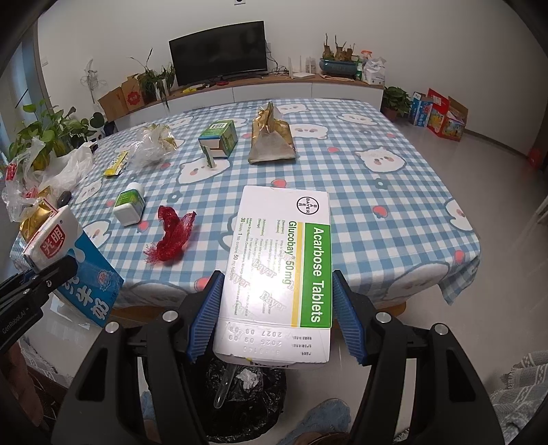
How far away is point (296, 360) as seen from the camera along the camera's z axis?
88mm

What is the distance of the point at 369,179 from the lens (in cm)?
32.4

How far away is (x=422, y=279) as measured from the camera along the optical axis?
222 mm

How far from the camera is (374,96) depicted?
4.266 feet

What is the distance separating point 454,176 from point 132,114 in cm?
254.7

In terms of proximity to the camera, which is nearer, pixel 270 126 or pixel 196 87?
pixel 270 126

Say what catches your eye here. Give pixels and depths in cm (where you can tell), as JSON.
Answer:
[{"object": "gold bag", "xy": [271, 137], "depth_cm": 31.4}, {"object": "white bottle", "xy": [128, 205], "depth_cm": 25.7}, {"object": "yellow packet", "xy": [115, 166], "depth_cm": 38.9}, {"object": "green carton", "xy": [219, 139], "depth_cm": 34.5}, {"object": "blue checked table", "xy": [377, 192], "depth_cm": 30.4}, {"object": "red net", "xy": [173, 236]}]

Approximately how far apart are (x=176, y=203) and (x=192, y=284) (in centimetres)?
14.8

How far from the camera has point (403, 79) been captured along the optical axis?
1346 mm

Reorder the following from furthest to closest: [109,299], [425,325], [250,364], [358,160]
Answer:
[425,325] > [358,160] > [109,299] > [250,364]

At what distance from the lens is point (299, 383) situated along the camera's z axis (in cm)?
48.5

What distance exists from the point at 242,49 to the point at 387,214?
1577mm

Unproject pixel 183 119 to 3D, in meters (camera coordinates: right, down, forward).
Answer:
(-0.300, -0.323, 0.554)

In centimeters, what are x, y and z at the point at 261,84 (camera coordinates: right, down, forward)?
(-12.5, -97.8, 125.7)

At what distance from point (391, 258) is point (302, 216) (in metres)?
0.162

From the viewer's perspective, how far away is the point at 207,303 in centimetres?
8.4

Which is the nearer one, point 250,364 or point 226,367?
point 250,364

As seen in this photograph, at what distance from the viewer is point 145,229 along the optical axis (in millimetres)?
277
